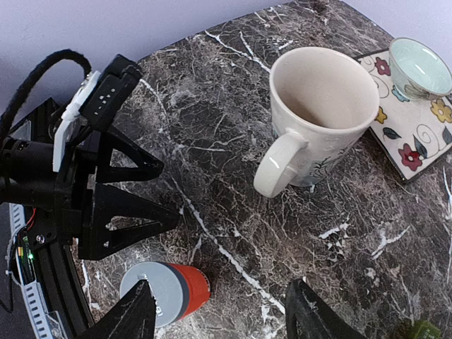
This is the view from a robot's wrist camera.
How far is the teal bowl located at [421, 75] from my fingertips? Give it in centimetres. A rough figure will do. Answer in JSON.

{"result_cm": 43}

Would the gripper still be short of the flowered coaster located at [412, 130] after advancing 10 cm in the direction it points? Answer in JSON.

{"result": true}

How far across, left or right, is the flowered coaster from the jaws? Give it in centimetres. A rough figure will do. Answer in JSON. Positive means right.

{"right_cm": 28}

